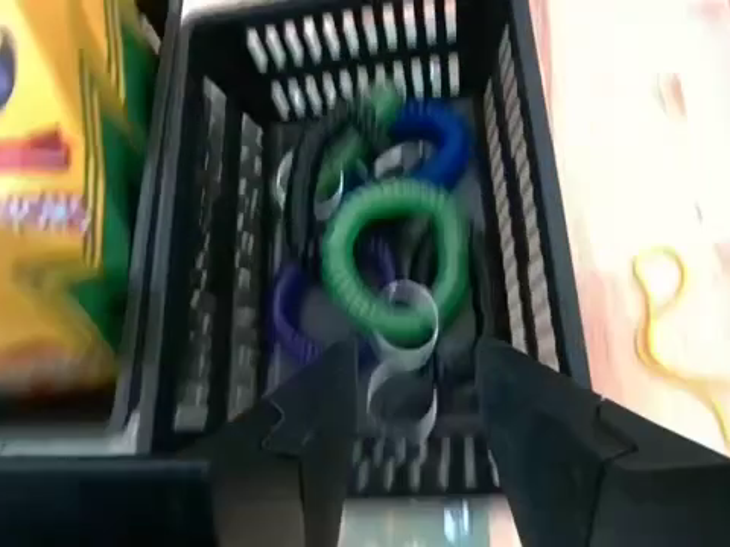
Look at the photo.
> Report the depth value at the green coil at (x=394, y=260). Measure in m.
0.170 m, roughly.
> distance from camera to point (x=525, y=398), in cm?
I'd say 7.7 cm.
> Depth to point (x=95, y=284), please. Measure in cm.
Around 14.3 cm.
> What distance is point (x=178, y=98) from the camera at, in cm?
That's 15.7 cm.
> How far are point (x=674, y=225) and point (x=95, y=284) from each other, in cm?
The distance is about 33.2 cm.
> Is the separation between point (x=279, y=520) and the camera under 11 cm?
Yes.
